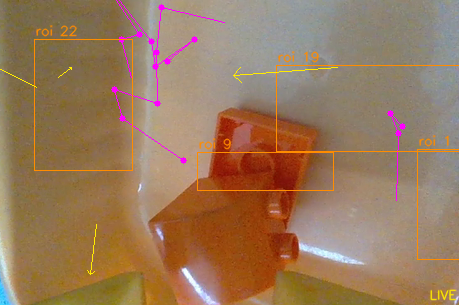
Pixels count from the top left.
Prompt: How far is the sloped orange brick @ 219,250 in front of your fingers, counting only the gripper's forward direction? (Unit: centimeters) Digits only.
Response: 0.6

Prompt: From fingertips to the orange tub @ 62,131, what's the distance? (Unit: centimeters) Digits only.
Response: 7.1

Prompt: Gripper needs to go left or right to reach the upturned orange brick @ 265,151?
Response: right

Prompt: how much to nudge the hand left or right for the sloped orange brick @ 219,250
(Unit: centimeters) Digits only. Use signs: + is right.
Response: 0.3

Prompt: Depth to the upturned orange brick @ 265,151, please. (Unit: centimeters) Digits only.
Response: 10.6

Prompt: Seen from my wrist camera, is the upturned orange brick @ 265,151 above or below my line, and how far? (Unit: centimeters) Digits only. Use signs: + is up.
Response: 3.0

